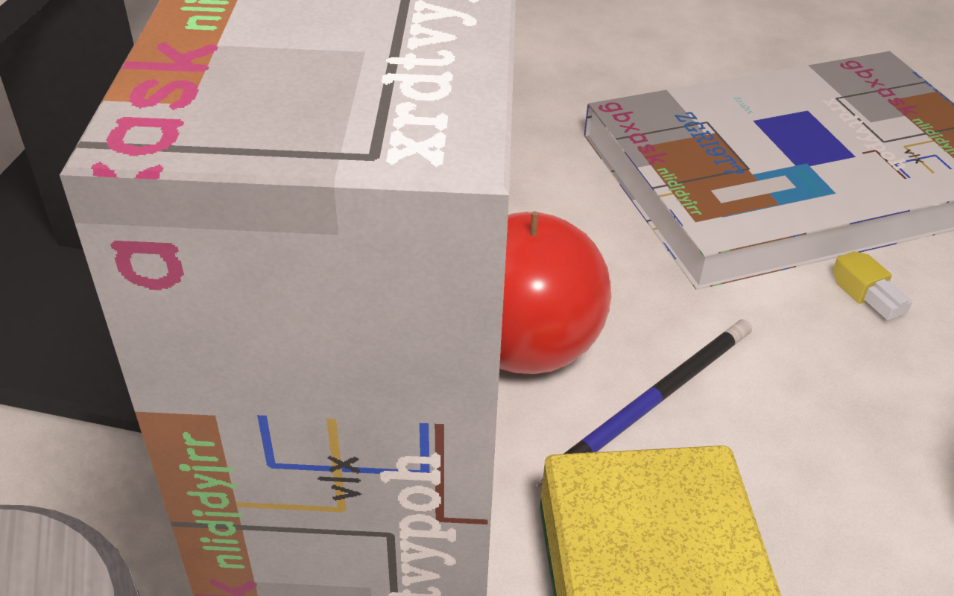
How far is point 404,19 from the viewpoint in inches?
6.61

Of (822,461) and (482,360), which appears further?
(822,461)

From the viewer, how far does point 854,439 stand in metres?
0.392

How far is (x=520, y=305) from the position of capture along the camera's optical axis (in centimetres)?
37.2

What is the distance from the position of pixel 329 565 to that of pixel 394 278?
0.078 m

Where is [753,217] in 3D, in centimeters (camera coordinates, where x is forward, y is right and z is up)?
(45.7, 12.4, 3.6)

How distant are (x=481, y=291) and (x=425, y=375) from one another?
2.0cm

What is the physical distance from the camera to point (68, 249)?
17.59 inches

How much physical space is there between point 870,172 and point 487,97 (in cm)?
38.2

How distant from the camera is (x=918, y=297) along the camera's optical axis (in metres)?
0.451

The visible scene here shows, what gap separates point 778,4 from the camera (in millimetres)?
650

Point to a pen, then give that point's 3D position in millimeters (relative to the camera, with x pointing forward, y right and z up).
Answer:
(661,390), at (399, 72, -36)

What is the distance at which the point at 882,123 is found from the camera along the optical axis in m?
0.515

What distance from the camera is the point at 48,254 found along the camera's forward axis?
17.48 inches

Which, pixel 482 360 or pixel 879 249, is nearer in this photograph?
pixel 482 360

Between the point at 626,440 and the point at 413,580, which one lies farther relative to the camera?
the point at 626,440

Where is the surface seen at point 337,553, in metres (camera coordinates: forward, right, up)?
(0.197, -0.027, -0.049)

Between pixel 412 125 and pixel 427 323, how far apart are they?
0.097ft
